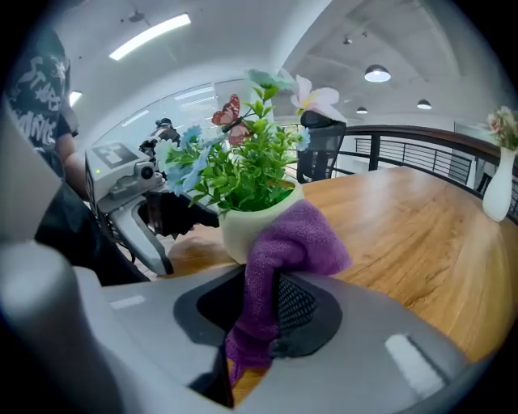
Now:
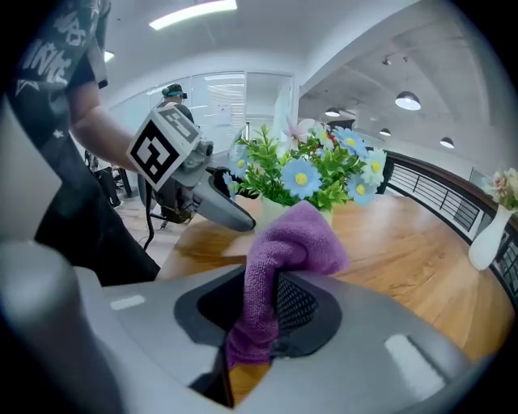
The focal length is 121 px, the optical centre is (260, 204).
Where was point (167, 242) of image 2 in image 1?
hidden
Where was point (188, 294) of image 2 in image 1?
on the gripper
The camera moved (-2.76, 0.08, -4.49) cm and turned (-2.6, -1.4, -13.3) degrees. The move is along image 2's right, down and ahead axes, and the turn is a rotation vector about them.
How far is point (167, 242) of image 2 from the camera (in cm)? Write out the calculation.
Match in image 1: hidden, so can't triangulate
Estimated depth ≈ 112.6 cm
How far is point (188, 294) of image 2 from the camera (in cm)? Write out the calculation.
Match in image 1: it moves with the camera, so can't triangulate
Estimated depth ≈ 5.0 cm
